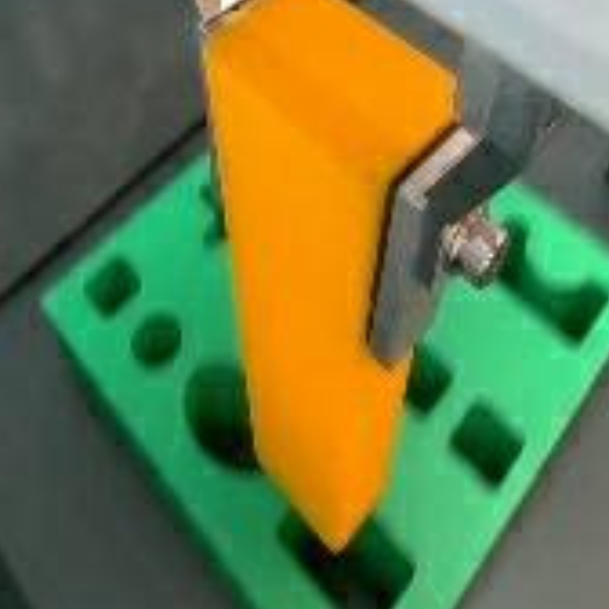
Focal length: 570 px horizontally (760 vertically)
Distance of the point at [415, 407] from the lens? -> About 317 mm
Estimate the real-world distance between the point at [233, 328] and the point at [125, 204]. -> About 158 mm
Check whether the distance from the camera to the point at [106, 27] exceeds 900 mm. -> No
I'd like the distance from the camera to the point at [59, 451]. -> About 311 mm
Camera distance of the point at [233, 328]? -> About 289 mm
